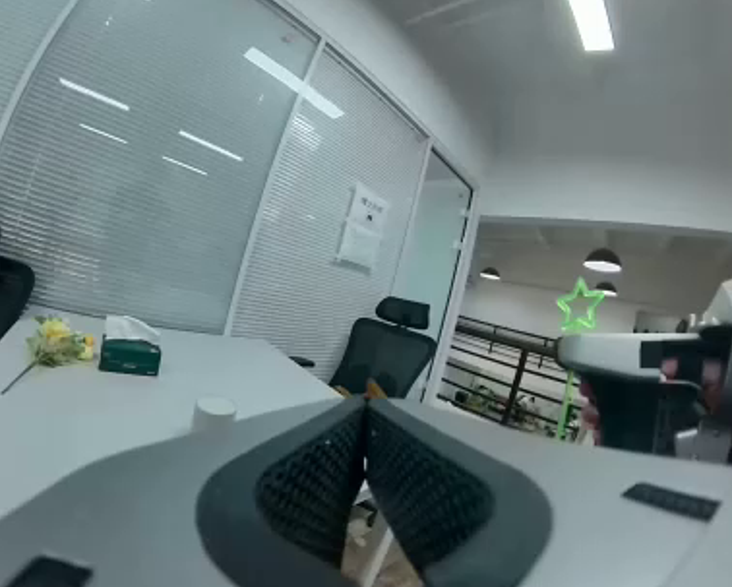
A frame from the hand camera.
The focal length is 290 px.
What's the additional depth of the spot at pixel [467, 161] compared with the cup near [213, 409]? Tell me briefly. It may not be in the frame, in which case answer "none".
Looks like 1.94 metres.

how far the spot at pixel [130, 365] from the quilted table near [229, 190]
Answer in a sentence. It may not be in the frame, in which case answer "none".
none

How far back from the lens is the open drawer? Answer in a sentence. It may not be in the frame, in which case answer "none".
none

